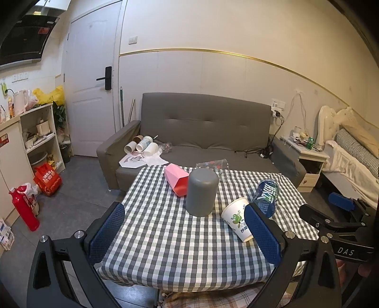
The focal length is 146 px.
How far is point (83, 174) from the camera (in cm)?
129.4
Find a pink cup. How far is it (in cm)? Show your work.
Pixel: (176, 178)
Edges: (169, 184), (187, 173)
Apparent size = √((187 - 169)² + (184 - 173)²) = 21 px
True size ≈ 5.9 cm
Distance = focal length × true size / apparent size = 146 × 5.9 / 21 = 41.0 cm
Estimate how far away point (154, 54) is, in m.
1.031
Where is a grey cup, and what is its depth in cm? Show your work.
Pixel: (201, 192)
Edges: (186, 191), (216, 194)
Apparent size = √((216 - 186)² + (194 - 191)²) = 30 px
True size ≈ 6.5 cm
Distance = focal length × true size / apparent size = 146 × 6.5 / 30 = 31.6 cm
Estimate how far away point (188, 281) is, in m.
0.188
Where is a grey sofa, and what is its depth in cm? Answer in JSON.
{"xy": [203, 132], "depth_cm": 119.2}
